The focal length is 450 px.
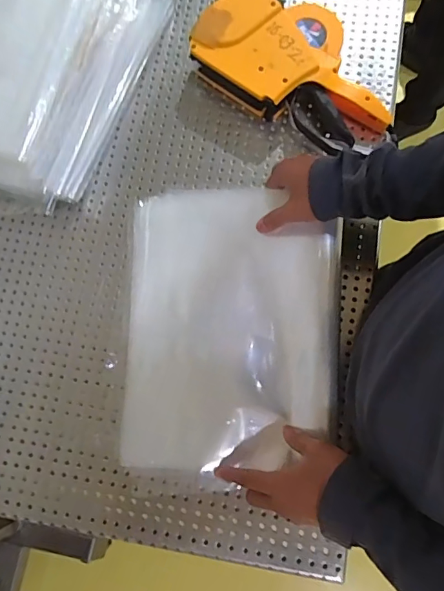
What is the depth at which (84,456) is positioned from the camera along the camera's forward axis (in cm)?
51.7

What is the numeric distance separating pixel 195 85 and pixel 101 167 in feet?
0.54

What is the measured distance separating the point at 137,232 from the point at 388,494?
1.270 feet

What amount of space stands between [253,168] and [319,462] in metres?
0.35

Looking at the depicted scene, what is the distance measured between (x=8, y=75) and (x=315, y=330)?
1.517 ft

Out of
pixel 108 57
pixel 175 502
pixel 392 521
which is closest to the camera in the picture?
pixel 392 521

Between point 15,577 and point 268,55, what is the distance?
1.41 metres

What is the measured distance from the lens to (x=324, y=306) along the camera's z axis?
514mm

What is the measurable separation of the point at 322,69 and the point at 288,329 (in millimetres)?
313

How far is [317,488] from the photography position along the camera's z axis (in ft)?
1.31

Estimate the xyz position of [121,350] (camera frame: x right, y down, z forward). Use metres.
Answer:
(-0.117, 0.065, 0.533)

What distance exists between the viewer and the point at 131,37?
57.4 centimetres

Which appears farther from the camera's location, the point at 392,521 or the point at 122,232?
the point at 122,232

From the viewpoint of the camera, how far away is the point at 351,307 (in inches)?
20.20

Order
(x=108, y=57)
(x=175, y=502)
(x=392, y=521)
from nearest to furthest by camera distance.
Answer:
1. (x=392, y=521)
2. (x=175, y=502)
3. (x=108, y=57)

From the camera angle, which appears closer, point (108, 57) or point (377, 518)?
point (377, 518)

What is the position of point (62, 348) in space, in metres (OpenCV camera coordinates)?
(-0.190, 0.064, 0.548)

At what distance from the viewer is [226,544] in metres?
0.48

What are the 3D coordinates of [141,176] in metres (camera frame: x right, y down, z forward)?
(-0.102, -0.151, 0.581)

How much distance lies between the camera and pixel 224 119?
585 millimetres

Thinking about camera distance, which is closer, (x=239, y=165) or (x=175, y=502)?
(x=175, y=502)

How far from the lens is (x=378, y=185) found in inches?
15.81

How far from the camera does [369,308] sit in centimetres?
51.0
